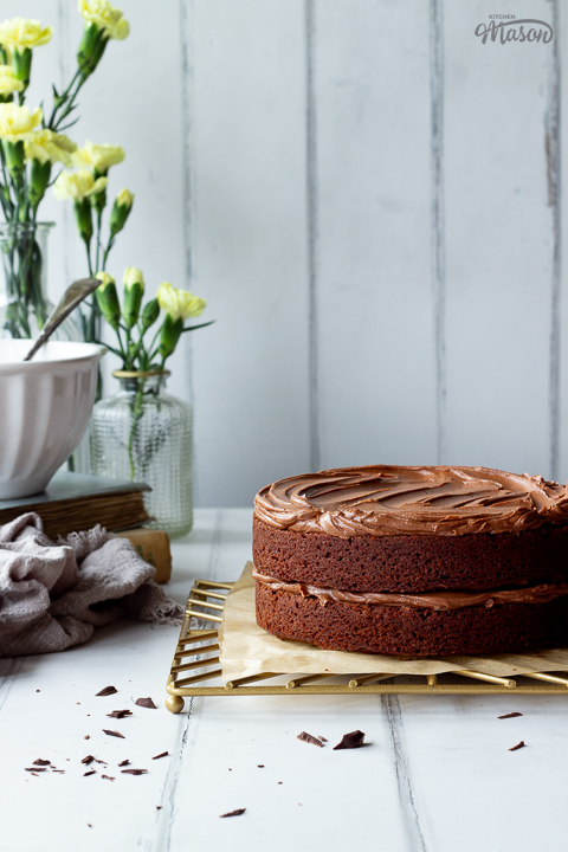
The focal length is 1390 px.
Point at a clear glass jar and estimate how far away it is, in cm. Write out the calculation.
Position in the image: (147, 446)
Opposite edges: (118, 370), (181, 534)
Span in pixels = sqrt((181 - 118)^2 + (534 - 370)^2) = 176 px
Real span: about 14.2 cm
Distance from the camera = focal length * real span / span in pixels = 1390 * 14.2 / 176 = 112.1 cm
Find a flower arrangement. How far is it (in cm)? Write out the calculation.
Position in the image: (147, 392)
Opposite edges: (135, 266), (163, 527)
Span in pixels = sqrt((163 - 135)^2 + (527 - 266)^2) = 262 px
Real span: about 21.2 cm
Distance from the camera = focal length * real span / span in pixels = 1390 * 21.2 / 262 = 112.5 cm
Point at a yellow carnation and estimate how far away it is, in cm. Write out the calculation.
Position in the image: (77, 185)
Opposite edges: (53, 188), (105, 182)
Span in pixels = sqrt((105 - 53)^2 + (188 - 182)^2) = 52 px
Real span: about 4.3 cm
Distance from the camera = focal length * real span / span in pixels = 1390 * 4.3 / 52 = 114.9 cm
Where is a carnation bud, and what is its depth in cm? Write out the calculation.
Position in the image: (133, 295)
Opposite edges: (130, 327), (134, 266)
Span in pixels = sqrt((134 - 130)^2 + (327 - 266)^2) = 61 px
Real span: about 4.9 cm
Distance from the camera = focal length * real span / span in pixels = 1390 * 4.9 / 61 = 111.7 cm
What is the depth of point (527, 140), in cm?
126.4
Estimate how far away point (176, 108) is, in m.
1.278
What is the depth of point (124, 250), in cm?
130.2
